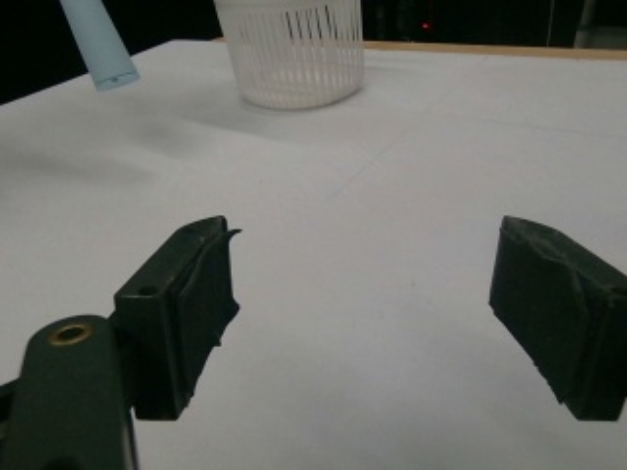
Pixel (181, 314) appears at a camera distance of 7.2cm.
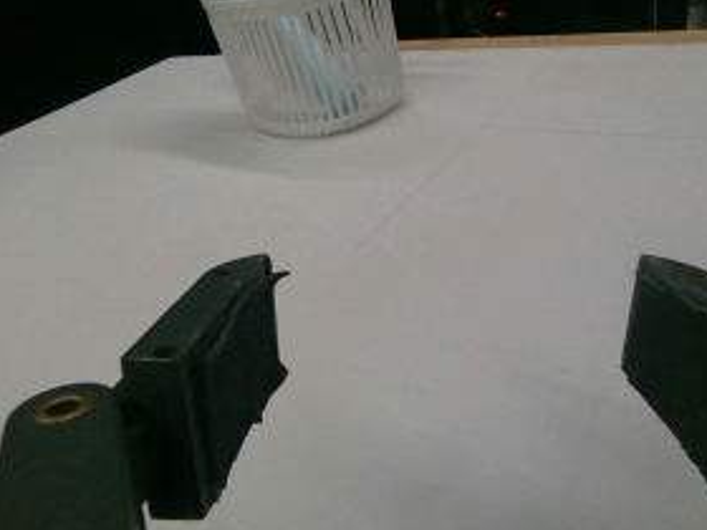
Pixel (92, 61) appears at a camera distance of 87.8cm.
